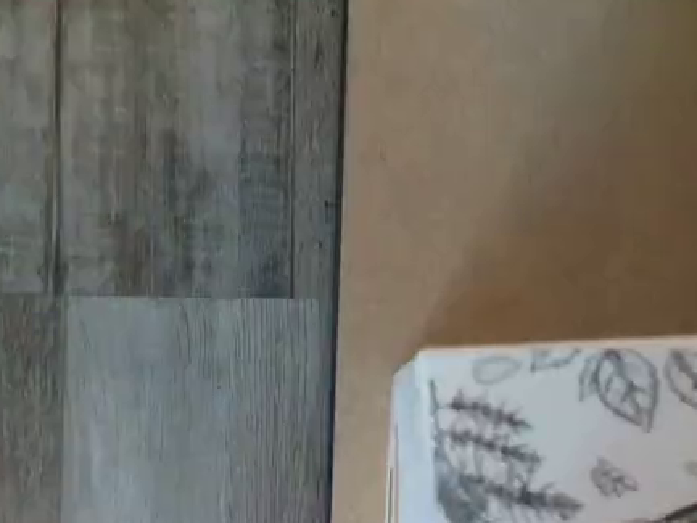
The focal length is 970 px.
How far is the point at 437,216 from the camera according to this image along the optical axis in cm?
29.7

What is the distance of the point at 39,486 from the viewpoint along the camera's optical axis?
356 mm

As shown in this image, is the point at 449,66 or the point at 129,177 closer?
the point at 449,66

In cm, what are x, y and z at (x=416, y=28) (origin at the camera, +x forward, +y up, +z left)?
(30.5, 7.2, -2.1)

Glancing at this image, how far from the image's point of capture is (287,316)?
0.37 metres

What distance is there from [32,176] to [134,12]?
0.238ft

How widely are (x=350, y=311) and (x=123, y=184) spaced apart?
0.12 meters

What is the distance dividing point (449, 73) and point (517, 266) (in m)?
0.06

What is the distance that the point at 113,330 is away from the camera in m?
0.36

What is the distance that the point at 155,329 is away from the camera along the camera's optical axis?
14.35 inches

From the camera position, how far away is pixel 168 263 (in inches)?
14.48

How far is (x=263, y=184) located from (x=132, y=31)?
75mm

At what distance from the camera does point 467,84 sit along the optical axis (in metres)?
0.30

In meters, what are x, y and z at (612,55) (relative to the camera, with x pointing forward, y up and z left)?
(0.303, 0.064, -0.082)

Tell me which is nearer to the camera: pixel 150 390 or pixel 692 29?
pixel 692 29

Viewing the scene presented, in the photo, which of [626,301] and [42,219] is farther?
[42,219]

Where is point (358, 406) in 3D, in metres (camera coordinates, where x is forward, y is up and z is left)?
(0.291, -0.044, -0.003)

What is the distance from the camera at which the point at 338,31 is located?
381 millimetres

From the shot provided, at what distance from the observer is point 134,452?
0.36 meters

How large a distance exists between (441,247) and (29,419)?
0.17 meters

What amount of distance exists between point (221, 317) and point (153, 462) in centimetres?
5.9
